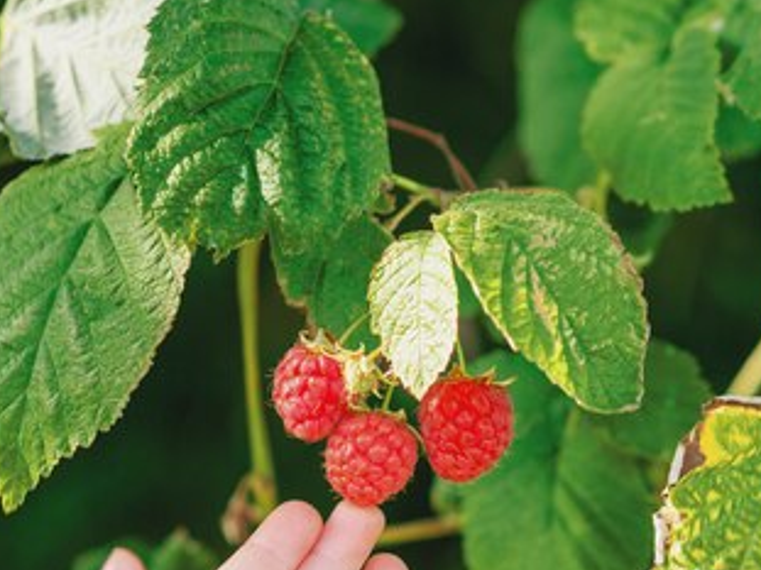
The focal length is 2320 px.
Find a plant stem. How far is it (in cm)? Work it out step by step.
Location: (255, 373)
Edge pixels: (245, 245), (265, 510)
Span in pixels = √((265 − 245)² + (510 − 245)²) = 266 px
Physical span ≈ 5.5 cm
Depth = focal length × physical span ÷ span in pixels = 2320 × 5.5 ÷ 266 = 48.0 cm
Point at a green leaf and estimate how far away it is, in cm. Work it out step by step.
Location: (57, 314)
Edge pixels: (3, 505), (111, 138)
Span in pixels = √((111 − 3)² + (505 − 138)²) = 383 px
Physical span ≈ 6.7 cm
Depth = focal length × physical span ÷ span in pixels = 2320 × 6.7 ÷ 383 = 40.6 cm
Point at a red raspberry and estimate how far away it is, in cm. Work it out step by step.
Location: (466, 426)
Edge pixels: (456, 480), (473, 380)
Span in pixels = √((473 − 456)² + (480 − 380)²) = 101 px
Physical span ≈ 1.8 cm
Depth = focal length × physical span ÷ span in pixels = 2320 × 1.8 ÷ 101 = 41.3 cm
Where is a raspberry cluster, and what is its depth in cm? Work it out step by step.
Location: (387, 434)
Edge pixels: (275, 404), (507, 446)
Span in pixels = √((507 − 275)² + (446 − 404)²) = 236 px
Physical span ≈ 4.2 cm
Depth = focal length × physical span ÷ span in pixels = 2320 × 4.2 ÷ 236 = 41.3 cm
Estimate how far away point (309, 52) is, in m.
0.41
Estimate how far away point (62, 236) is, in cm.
41.2
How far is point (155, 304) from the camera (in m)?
0.40
